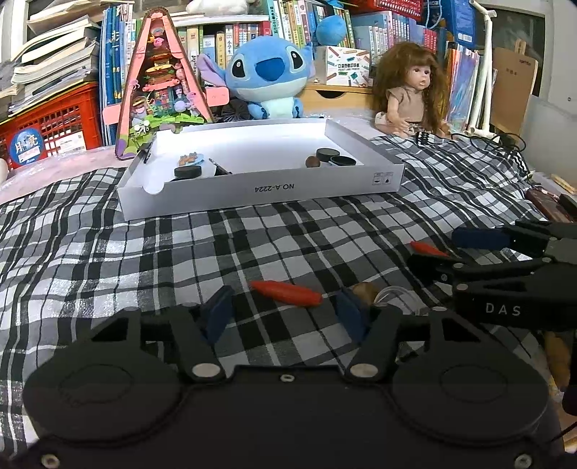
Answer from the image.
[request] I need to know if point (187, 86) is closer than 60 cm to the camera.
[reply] Yes
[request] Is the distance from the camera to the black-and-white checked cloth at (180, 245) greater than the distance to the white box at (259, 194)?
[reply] No
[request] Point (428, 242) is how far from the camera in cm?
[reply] 22 cm
